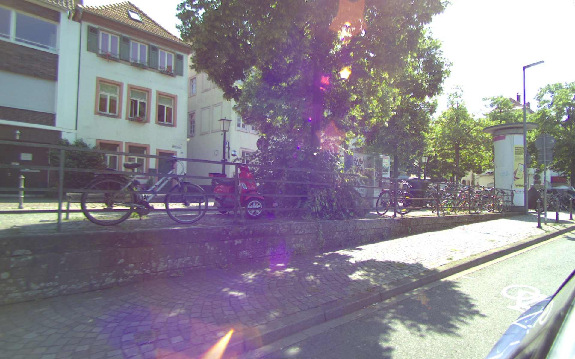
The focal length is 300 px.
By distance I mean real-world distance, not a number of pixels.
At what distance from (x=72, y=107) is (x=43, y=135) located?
6.16 feet

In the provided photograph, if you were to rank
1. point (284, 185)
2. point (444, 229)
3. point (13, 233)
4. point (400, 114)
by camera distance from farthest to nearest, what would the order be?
point (400, 114) → point (444, 229) → point (284, 185) → point (13, 233)

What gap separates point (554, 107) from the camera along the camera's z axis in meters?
19.9

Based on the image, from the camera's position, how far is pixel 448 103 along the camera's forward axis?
24.0 metres

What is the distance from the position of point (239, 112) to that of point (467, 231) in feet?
32.0

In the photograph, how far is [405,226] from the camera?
7948mm

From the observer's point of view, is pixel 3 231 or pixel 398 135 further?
pixel 398 135

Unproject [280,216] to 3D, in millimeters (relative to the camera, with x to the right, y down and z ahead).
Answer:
(-68, 851, 6503)

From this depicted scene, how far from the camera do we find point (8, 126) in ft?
44.7

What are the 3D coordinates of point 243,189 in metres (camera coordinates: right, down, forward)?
(-0.83, 0.27, 6.18)

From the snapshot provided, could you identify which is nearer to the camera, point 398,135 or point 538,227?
point 538,227

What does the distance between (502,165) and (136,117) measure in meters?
20.1

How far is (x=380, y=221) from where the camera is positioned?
726 centimetres

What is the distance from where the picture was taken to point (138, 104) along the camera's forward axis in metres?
17.5

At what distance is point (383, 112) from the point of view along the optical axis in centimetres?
1169

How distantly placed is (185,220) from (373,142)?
658 inches

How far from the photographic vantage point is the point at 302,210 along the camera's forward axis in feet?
21.3

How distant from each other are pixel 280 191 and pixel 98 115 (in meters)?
13.7

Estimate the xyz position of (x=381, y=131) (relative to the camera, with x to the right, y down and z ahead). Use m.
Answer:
(5.67, -2.48, 17.24)

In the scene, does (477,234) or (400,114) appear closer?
(477,234)

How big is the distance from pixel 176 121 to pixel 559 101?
2522cm

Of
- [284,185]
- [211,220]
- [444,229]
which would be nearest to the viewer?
[211,220]

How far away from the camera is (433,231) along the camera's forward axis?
8.50 meters
